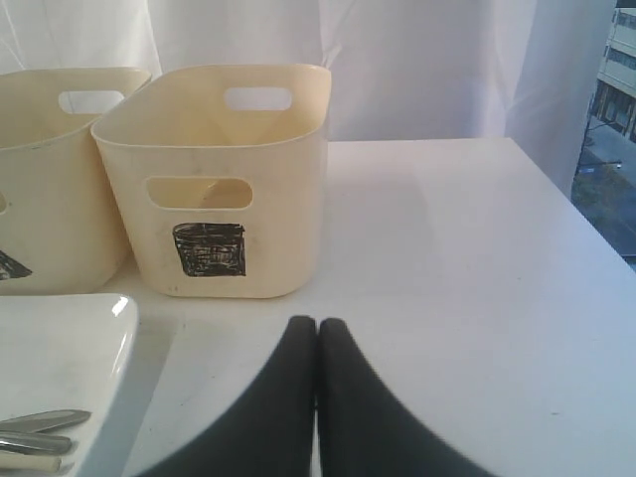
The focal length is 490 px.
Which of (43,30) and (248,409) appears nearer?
(248,409)

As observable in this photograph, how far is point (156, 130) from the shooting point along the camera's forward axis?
47.0cm

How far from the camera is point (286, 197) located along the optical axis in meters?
0.346

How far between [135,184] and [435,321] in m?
0.251

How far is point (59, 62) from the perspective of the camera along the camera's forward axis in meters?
0.782

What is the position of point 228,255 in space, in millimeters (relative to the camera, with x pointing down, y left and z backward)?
(29, 69, -379)

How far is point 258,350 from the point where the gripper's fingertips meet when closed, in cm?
26.2

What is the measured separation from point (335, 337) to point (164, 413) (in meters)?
0.263

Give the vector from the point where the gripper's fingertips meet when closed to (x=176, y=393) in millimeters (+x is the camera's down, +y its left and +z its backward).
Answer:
(88, 96, -217)

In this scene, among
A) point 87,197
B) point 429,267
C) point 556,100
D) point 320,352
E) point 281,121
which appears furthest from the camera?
point 556,100

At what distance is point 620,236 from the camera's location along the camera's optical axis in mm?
2063

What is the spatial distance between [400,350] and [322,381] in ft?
0.951

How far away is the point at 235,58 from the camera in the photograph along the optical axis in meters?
0.737

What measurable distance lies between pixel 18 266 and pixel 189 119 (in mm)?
233

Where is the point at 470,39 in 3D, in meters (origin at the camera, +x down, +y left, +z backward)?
(-0.263, -0.225, -0.726)

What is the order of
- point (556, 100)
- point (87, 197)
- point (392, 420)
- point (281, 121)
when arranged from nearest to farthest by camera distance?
point (392, 420) → point (87, 197) → point (281, 121) → point (556, 100)

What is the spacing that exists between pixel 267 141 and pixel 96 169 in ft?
0.780

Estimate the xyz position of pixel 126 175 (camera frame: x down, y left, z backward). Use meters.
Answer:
(-0.030, 0.132, -0.340)

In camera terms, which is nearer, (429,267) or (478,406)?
(478,406)

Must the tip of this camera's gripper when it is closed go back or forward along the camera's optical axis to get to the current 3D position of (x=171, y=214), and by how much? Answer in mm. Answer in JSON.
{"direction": "forward", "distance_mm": 233}

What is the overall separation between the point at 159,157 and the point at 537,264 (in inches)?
13.55

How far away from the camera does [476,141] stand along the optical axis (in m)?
0.719

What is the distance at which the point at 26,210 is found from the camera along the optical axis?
1.195 ft

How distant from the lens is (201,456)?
0.062 metres

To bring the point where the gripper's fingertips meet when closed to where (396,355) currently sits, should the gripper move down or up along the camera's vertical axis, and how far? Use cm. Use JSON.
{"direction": "down", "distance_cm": 7.0}

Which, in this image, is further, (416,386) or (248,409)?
(416,386)

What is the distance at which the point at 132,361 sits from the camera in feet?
1.197
